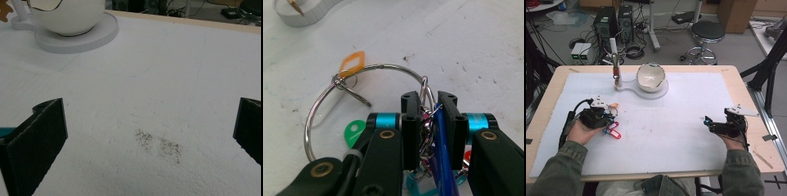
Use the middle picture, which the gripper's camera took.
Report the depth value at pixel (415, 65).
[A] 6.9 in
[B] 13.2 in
A
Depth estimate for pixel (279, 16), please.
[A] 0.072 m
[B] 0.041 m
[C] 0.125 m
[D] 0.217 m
D
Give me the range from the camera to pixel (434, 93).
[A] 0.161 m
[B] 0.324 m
A
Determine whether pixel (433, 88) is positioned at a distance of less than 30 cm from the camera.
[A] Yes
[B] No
A
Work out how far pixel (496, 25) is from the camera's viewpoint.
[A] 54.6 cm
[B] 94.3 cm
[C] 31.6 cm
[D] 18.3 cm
D
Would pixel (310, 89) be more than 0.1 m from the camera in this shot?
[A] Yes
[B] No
A
